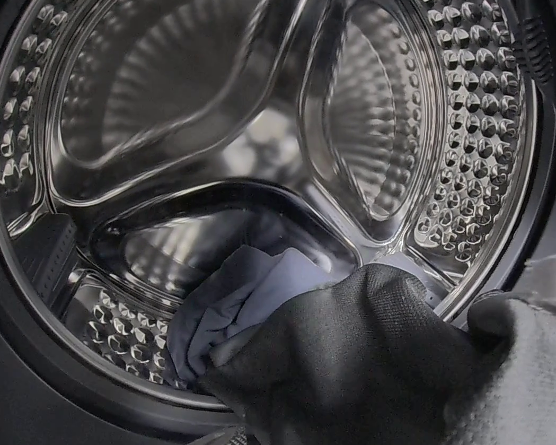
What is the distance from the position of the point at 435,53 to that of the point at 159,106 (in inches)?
12.95

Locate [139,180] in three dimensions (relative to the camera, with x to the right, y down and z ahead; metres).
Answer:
(-0.158, -0.052, 0.319)

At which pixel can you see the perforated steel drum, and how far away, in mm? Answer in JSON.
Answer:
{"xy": [455, 96], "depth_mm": 303}

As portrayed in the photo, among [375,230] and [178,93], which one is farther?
[375,230]

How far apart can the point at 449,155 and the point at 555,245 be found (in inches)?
10.26

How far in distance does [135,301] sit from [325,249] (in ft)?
0.878

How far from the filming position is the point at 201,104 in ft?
0.961

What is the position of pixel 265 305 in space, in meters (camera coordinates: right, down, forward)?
(-0.016, 0.089, 0.295)

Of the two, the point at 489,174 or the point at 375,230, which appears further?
the point at 375,230

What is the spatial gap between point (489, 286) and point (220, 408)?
0.218 m

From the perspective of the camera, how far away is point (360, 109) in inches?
13.44

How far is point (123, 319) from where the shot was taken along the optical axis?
11.87 inches

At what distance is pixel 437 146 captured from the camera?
0.363 metres

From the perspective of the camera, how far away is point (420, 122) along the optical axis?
0.368 metres

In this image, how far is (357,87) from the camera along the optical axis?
330mm

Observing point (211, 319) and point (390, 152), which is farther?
point (390, 152)

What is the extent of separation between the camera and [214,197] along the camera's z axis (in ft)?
1.106

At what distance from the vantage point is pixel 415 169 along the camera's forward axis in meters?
0.392
